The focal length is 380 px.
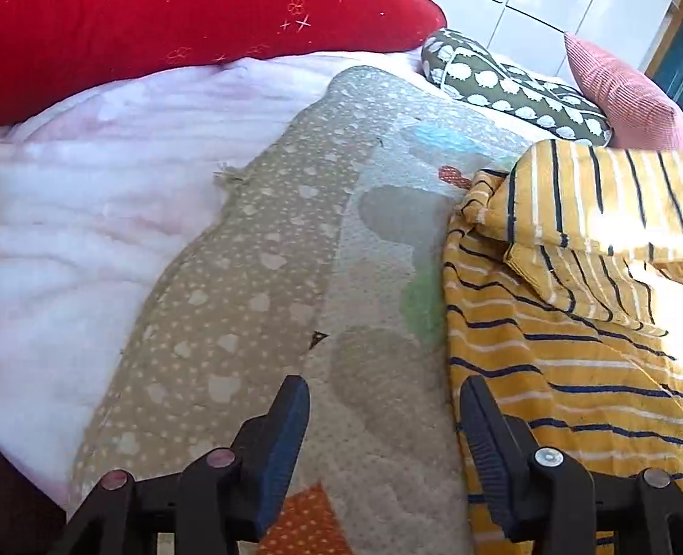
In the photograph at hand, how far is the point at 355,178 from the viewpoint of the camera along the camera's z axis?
34.3 cm

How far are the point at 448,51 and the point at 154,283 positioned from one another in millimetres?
598

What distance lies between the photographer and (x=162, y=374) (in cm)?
17.5

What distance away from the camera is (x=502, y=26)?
5.260 feet

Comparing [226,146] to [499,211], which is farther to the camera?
[226,146]

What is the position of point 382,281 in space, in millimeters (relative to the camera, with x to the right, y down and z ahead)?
(29, 3, 266)

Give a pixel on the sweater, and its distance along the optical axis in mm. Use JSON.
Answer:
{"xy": [590, 382], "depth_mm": 222}

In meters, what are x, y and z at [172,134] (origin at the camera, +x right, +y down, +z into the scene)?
(-0.172, -0.142, 0.331)

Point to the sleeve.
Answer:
(670, 192)

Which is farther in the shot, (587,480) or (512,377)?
(512,377)

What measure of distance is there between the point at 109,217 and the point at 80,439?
168 mm

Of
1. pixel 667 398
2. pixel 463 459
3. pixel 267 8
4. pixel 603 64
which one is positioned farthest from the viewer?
pixel 603 64

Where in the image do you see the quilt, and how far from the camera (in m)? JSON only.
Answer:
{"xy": [277, 266], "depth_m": 0.247}

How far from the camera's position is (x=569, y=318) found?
0.264 meters

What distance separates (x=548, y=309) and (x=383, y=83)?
16.53 inches

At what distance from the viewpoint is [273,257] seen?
25.3 centimetres

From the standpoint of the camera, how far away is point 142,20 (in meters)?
0.341

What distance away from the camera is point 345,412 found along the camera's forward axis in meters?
0.184

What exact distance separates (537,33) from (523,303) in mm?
2092

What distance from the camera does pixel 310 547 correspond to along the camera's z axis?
0.453ft
